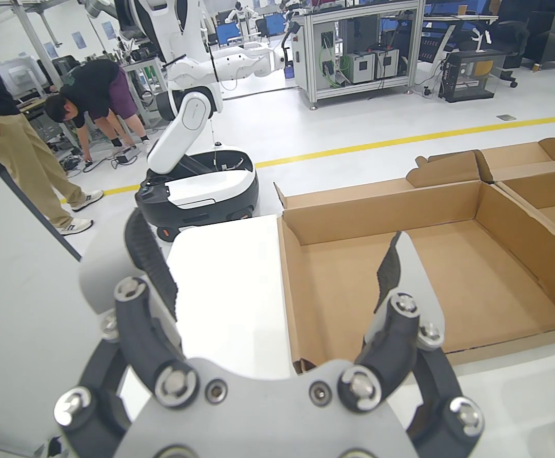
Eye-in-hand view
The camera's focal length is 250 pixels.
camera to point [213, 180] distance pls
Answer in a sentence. The camera is 4.5 feet from point [213, 180].
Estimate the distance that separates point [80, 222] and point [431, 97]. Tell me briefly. ~12.2 feet
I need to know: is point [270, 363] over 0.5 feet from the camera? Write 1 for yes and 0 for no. 1
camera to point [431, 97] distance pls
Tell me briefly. Roughly 8.7 feet from the viewpoint.
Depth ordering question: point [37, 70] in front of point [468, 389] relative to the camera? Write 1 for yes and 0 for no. 0
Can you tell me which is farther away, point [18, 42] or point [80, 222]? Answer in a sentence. Point [18, 42] sits farther back.
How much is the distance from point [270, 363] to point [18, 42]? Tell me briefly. 18.2 feet or so.
